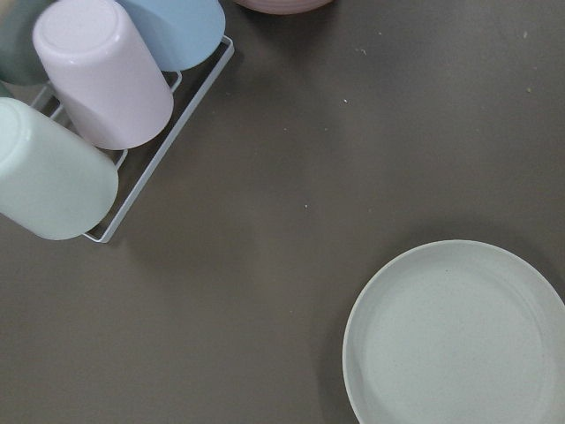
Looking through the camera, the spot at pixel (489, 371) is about 36.3 centimeters away.
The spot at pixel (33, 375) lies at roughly 36.2 centimeters from the camera.
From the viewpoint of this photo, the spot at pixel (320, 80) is 40.6 centimeters away.
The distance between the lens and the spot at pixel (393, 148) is 39.6 centimeters.
